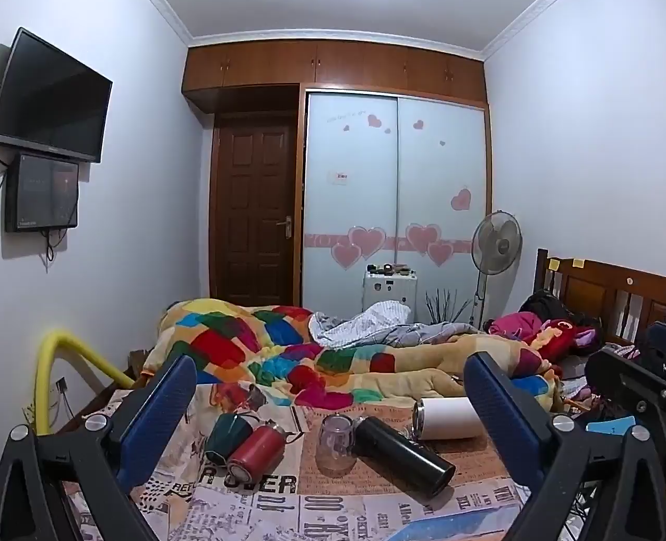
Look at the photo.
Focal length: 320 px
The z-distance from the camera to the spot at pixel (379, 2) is 1.6 m.
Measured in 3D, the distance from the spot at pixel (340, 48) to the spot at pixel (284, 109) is 0.9 m.
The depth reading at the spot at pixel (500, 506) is 0.4 m.
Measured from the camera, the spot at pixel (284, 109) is 2.8 m away.
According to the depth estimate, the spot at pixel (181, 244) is 2.6 m from the camera.
